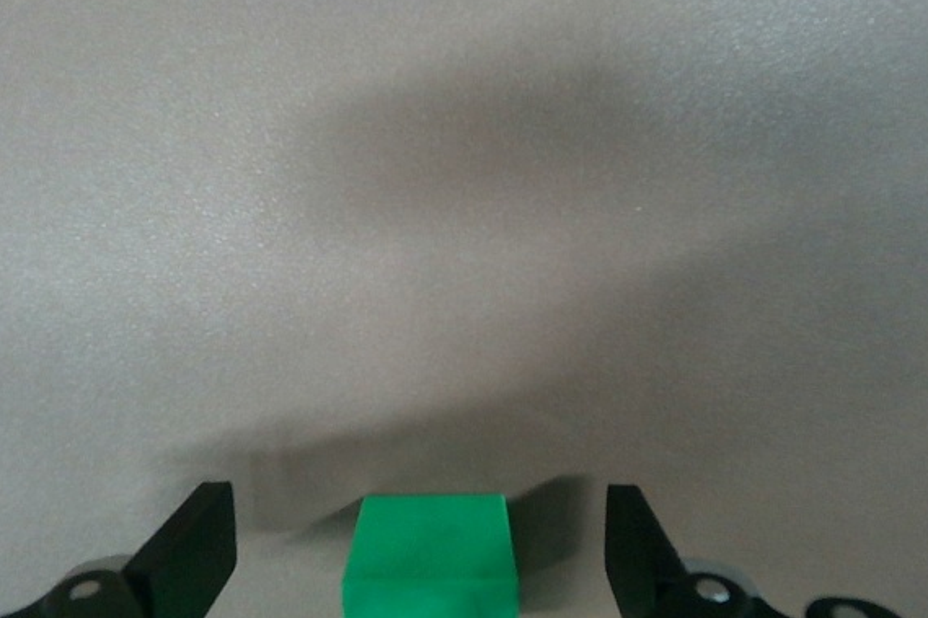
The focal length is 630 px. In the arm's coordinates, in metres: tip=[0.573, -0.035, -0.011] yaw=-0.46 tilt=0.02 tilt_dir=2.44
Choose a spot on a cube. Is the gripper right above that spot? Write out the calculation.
Cube: pixel (429, 578)
Where the gripper would land: (422, 524)
Gap right in the image: about 0.005 m
Gap up in the image: about 0.007 m, ignoring height (the point only appears below the landing spot because of the viewpoint)
Image right, in the arm's axes = (cos(yaw), sin(yaw)) = (cos(-0.46), sin(-0.46)) = (0.896, -0.444)
Image up, in the arm's axes = (-sin(yaw), cos(yaw)) = (0.444, 0.896)
Move = gap right * image right + gap up * image up = 0.005 * (0.896, -0.444) + 0.007 * (0.444, 0.896) = (0.008, 0.004) m
Goal = tip + move = (0.573, -0.035) + (0.008, 0.004) = (0.581, -0.031) m
Length of the move = sqrt(0.008^2 + 0.004^2) = 0.009 m
Lined up (within 0.02 m)? 0.009 < 0.02, so yes
